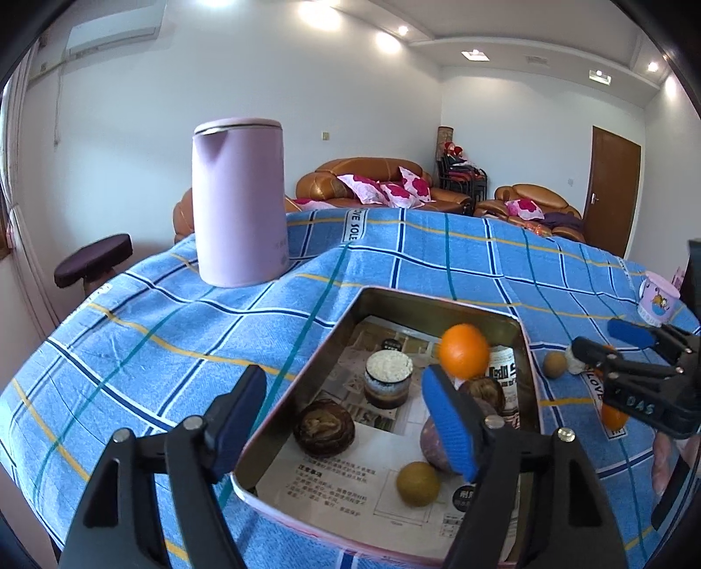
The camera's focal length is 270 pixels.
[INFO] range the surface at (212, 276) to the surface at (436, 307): 11 inches
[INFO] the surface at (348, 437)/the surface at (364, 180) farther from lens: the surface at (364, 180)
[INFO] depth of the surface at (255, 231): 12 inches
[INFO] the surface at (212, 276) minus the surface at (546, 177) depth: -97 inches
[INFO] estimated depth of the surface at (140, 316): 9 inches
